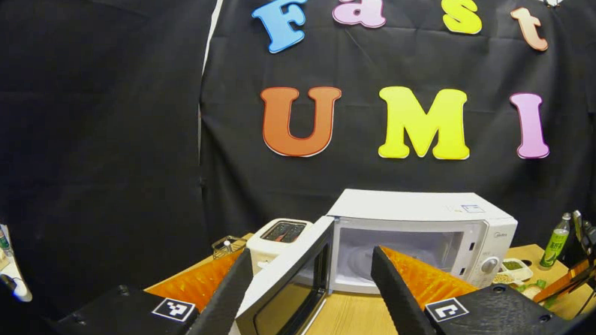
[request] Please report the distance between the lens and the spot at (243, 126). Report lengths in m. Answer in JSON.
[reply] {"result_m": 0.890}
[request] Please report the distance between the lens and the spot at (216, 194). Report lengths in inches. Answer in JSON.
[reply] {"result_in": 37.4}
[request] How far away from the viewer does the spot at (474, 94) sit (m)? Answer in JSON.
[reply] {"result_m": 0.644}
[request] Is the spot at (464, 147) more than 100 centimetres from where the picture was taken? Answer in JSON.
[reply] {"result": false}
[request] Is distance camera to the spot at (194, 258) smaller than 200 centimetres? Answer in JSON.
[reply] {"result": true}
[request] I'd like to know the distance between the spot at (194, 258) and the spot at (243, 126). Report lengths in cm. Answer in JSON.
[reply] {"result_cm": 66.4}
